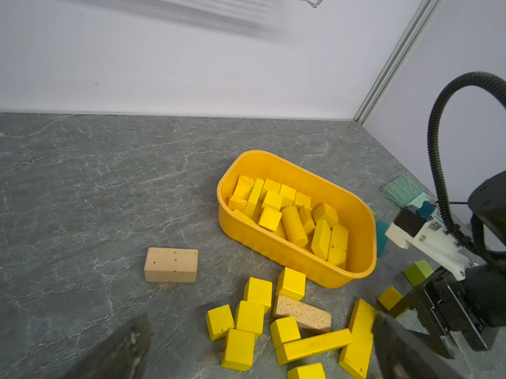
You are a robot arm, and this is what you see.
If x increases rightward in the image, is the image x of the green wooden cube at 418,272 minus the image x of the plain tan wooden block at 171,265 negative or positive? positive
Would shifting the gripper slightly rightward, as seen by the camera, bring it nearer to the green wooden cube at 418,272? yes
